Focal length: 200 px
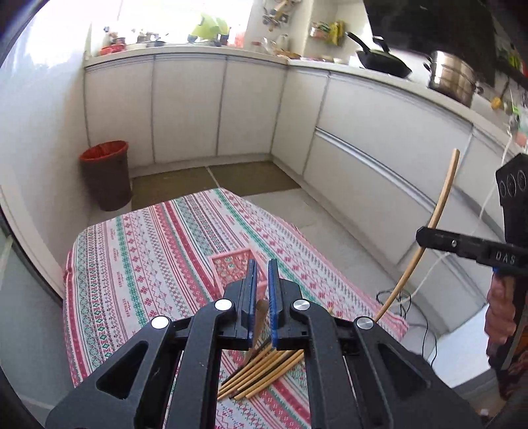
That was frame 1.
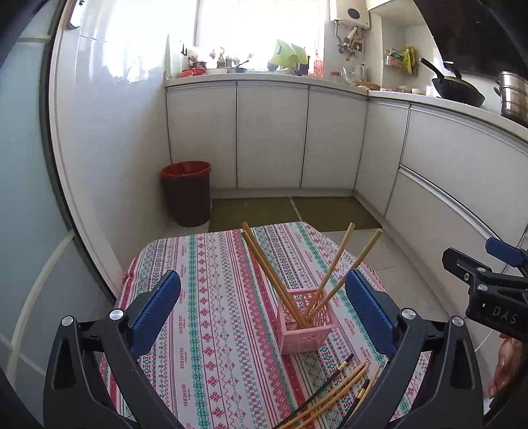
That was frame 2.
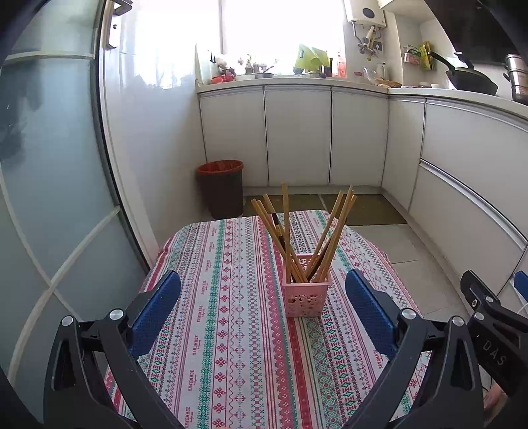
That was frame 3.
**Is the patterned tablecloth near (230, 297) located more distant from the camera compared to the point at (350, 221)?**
Nope

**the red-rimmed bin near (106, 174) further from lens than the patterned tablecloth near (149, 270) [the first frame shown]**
Yep

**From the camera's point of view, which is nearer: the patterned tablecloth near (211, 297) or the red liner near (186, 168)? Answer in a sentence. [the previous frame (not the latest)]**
Weighing the patterned tablecloth near (211, 297) against the red liner near (186, 168) for camera distance, the nearer is the patterned tablecloth.

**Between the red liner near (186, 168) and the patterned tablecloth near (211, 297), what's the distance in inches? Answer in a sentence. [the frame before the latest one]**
The vector from the red liner near (186, 168) to the patterned tablecloth near (211, 297) has a length of 33.9 in.

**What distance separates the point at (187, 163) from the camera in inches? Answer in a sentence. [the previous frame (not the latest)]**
The camera is separated from the point at (187, 163) by 41.5 in.

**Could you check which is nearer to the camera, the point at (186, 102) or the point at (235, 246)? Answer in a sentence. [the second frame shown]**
From the camera's viewpoint, the closer of the point at (186, 102) and the point at (235, 246) is the point at (235, 246).

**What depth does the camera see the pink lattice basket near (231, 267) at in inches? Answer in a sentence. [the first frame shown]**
The camera is separated from the pink lattice basket near (231, 267) by 12.4 in.

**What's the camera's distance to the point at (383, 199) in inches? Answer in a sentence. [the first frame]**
From the lens, the point at (383, 199) is about 29.1 in away.

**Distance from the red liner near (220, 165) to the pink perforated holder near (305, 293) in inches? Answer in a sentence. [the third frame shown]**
The distance separating the pink perforated holder near (305, 293) and the red liner near (220, 165) is roughly 41.2 in.

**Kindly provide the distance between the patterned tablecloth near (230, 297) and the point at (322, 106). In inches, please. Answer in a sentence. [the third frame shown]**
A string stretched from the patterned tablecloth near (230, 297) to the point at (322, 106) would measure 43.9 in.

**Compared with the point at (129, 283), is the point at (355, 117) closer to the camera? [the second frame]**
Nope

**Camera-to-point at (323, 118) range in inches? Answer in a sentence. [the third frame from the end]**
The estimated depth of the point at (323, 118) from the camera is 36.3 in.

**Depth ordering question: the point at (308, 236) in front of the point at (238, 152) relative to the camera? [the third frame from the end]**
Yep

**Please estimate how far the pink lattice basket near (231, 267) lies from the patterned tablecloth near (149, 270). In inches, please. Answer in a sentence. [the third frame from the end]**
Measured in 3D, the distance from the pink lattice basket near (231, 267) to the patterned tablecloth near (149, 270) is 7.7 in.

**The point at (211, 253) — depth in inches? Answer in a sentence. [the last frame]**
Along the camera's viewing axis, the point at (211, 253) is 20.4 in out.

